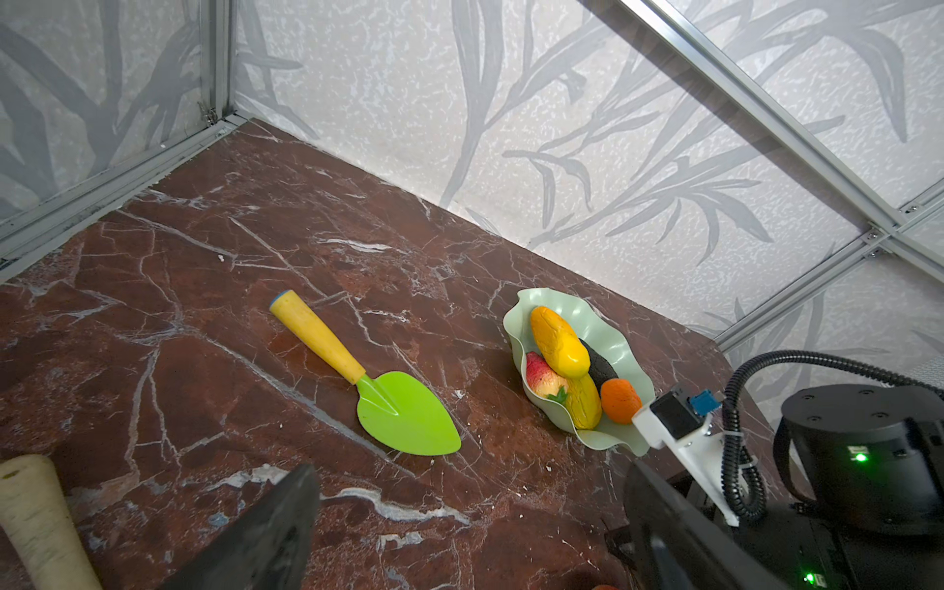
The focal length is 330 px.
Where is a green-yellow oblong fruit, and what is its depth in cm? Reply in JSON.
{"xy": [565, 353], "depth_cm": 37.2}
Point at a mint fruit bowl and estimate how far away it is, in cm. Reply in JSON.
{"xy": [604, 339], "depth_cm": 50.0}
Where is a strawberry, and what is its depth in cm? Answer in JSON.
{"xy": [545, 382], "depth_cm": 38.8}
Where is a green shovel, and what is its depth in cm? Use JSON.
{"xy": [404, 416], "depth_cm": 32.0}
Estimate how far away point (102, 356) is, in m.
0.242
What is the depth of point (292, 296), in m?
0.302
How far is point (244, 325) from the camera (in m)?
0.305
